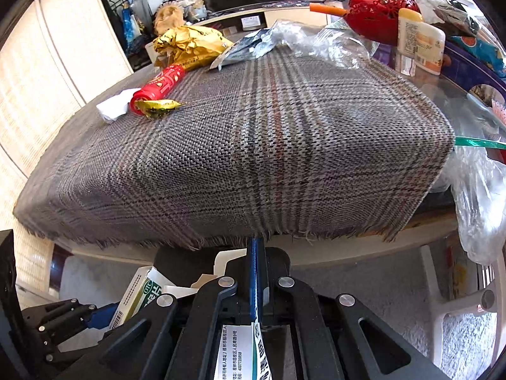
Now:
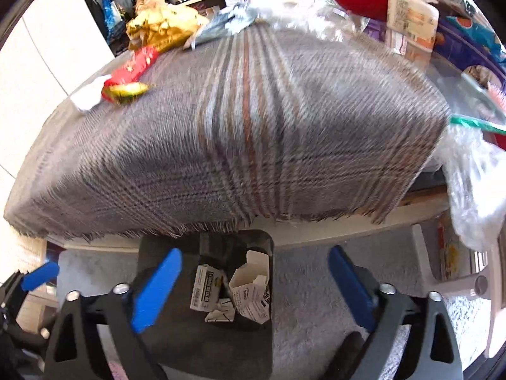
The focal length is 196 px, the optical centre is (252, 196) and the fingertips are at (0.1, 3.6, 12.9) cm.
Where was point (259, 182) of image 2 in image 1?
[283, 199]
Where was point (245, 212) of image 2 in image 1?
[266, 228]
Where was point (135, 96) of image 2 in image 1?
[167, 111]
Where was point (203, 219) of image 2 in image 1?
[224, 233]
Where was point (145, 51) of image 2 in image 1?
[174, 69]
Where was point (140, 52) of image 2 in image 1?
[168, 69]
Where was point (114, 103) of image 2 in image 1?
[143, 116]
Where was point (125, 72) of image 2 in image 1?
[155, 87]
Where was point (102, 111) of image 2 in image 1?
[129, 122]
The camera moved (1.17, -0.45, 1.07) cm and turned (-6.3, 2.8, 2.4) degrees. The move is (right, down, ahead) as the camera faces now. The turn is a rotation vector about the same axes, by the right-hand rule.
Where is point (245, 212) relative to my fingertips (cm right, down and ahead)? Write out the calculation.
Match in image 1: (266, 228)
Lens distortion: small
Without the rotation = (266, 228) rotated by (6.3, -2.8, -2.4) degrees = (257, 206)
Shift in x = 257 - 245 = 12 px
Pixels from centre = 257 - 252 = 5 px
Depth = (focal length * move right - pixels from centre * move ahead) / shift = (196 * 1.17 - 5 * 1.07) / 12 = (229.32 - 5.35) / 12 = 223.97 / 12 = 18.7 cm
Right of the camera = (x - centre x) * depth / focal length = (245 - 252) * 18.7 / 196 = -0.7 cm
Down from the camera = (y - centre y) * depth / focal length = (212 - 196) * 18.7 / 196 = 1.5 cm
From the fingertips = (right, down, depth) - fingertips = (-0.7, 1.5, 18.7) - (0.1, 3.6, 12.9) = (-0.8, -2.1, 5.8) cm
Would closing now pinch that exact spot? no
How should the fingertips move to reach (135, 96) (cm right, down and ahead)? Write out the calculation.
Match in image 1: (167, 111)
Lens distortion: too large to triangulate
Depth ≈ 13.7 cm
Right of the camera ≈ -10.7 cm
Down from the camera ≈ -9.0 cm
From the fingertips = (right, down, depth) - fingertips = (-10.7, -9.0, 13.7) - (0.1, 3.6, 12.9) = (-10.8, -12.6, 0.8) cm
Would closing now pinch that exact spot? no
